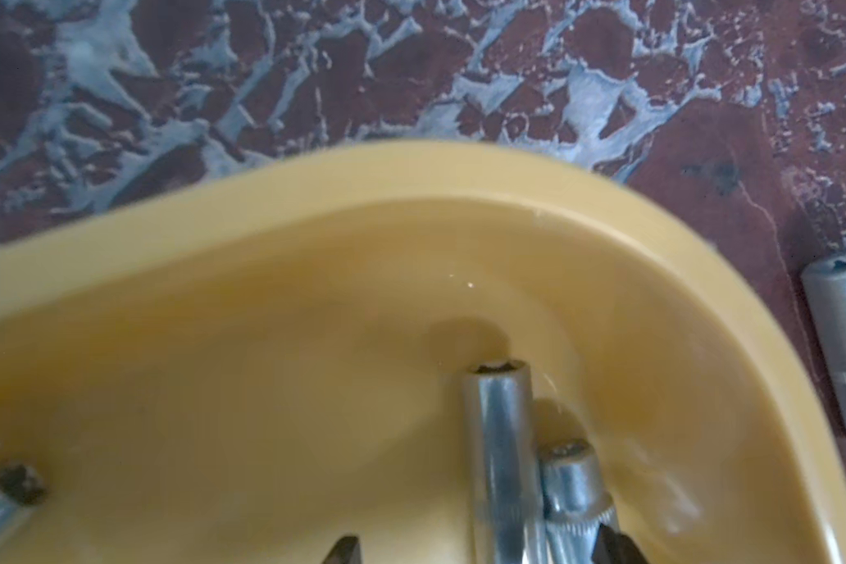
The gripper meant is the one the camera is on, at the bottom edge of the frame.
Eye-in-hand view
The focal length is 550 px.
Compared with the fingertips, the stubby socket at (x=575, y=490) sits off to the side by 2 centimetres to the right.
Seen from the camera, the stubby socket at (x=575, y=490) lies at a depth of 11 centimetres.
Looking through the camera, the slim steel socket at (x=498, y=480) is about 11 centimetres away.
